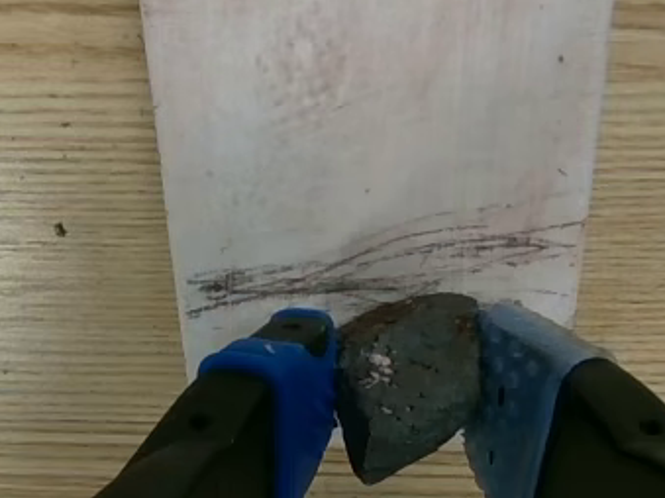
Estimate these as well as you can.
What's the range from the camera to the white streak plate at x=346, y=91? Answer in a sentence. It's 107 mm away.
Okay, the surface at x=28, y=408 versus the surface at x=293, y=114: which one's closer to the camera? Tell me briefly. Closer: the surface at x=293, y=114
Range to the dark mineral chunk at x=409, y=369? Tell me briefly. Looks like 124 mm.
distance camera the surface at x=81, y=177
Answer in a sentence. Its depth is about 127 mm.
